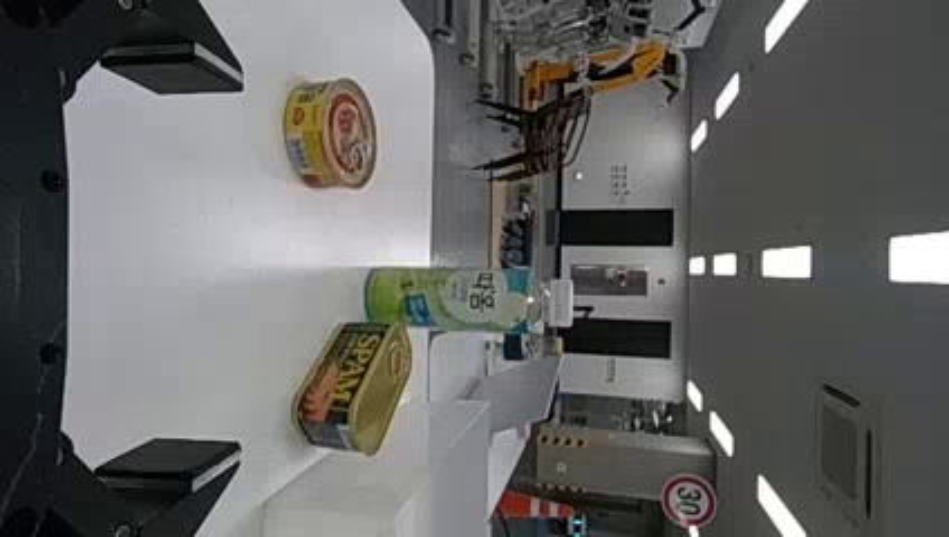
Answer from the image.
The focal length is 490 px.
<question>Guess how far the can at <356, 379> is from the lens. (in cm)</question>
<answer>33.9 centimetres</answer>
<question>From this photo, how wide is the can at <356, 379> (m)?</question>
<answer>0.069 metres</answer>
